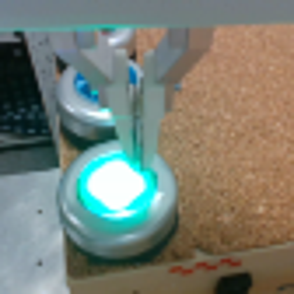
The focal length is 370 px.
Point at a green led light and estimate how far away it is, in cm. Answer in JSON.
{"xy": [110, 187], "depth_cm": 19.6}
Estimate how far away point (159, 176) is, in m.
0.20
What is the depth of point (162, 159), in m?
0.22
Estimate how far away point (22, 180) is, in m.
0.70
